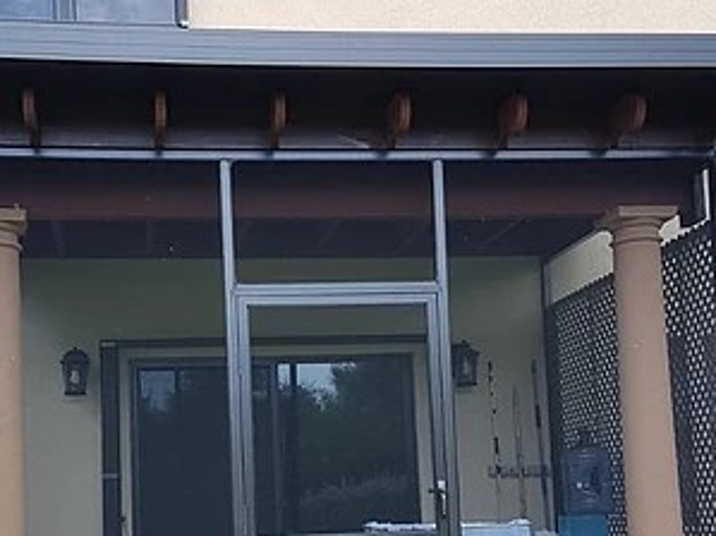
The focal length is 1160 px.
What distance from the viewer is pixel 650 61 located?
14.5 ft

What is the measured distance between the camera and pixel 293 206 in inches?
189

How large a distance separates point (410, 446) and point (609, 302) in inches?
71.9

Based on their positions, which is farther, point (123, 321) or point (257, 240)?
point (123, 321)

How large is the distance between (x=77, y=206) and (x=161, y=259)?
1.93m

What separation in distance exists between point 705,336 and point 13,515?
2902 millimetres

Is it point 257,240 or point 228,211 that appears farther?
point 257,240

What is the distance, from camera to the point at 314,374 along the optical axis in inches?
197

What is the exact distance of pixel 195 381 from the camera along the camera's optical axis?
22.2ft

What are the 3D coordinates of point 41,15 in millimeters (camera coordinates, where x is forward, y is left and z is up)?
(6569, 1770, 1401)

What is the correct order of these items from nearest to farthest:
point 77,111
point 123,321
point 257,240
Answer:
1. point 77,111
2. point 257,240
3. point 123,321

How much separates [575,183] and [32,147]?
2.21 m

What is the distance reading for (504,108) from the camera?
4.65 meters

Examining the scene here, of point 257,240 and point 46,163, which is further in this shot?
point 257,240

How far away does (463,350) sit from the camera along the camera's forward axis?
21.5 ft

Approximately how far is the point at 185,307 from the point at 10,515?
8.78 ft

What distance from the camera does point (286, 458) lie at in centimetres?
504

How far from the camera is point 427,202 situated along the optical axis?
4.95 metres

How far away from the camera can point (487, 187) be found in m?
4.94

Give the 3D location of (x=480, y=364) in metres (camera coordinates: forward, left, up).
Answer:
(6.69, -0.70, -0.56)

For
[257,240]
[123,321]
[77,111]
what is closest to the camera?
[77,111]

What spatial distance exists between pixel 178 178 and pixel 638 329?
6.55 feet

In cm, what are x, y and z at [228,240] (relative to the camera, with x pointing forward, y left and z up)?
(448, 50, 10)
